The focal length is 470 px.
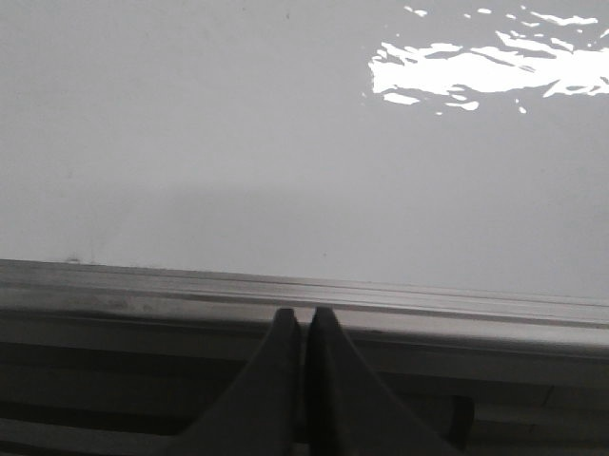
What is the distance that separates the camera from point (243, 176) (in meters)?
0.197

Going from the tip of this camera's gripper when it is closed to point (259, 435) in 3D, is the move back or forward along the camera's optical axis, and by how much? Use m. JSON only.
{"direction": "back", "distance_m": 0.052}

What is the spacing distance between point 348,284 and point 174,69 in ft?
0.391

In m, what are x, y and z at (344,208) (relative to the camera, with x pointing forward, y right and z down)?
(0.192, 0.016, 0.000)

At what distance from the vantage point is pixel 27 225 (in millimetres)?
199

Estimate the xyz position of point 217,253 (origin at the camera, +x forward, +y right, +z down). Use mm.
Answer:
(193, -36, 18)

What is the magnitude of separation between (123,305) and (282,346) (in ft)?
0.377

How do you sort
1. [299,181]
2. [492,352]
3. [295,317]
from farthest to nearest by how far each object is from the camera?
[299,181] > [492,352] > [295,317]

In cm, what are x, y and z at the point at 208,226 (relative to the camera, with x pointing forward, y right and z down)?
(19.5, -4.0, 0.7)

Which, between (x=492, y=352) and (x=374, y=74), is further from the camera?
(x=374, y=74)

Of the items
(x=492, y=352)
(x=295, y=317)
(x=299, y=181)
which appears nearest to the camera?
(x=295, y=317)

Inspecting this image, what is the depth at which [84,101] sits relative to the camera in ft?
0.678

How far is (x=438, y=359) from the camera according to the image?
0.179m

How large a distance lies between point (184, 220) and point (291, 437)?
141 millimetres

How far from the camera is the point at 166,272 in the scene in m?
0.192

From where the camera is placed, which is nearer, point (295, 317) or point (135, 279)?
point (295, 317)

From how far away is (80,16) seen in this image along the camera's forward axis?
0.212 meters

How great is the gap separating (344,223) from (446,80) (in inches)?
2.92

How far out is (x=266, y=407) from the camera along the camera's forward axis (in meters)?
0.072

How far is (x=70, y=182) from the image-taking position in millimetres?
201

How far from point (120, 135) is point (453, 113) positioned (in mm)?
141

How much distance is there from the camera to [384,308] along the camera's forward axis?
7.12 inches

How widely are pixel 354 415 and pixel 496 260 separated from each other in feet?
0.437

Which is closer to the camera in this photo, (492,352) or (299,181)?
(492,352)

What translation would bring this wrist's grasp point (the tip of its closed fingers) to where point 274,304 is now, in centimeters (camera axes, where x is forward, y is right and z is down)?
(6.7, -1.2, 0.4)

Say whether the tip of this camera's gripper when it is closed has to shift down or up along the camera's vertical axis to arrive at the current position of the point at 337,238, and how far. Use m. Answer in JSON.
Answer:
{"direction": "up", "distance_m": 0.021}

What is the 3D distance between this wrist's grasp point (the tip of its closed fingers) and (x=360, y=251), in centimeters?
7.8
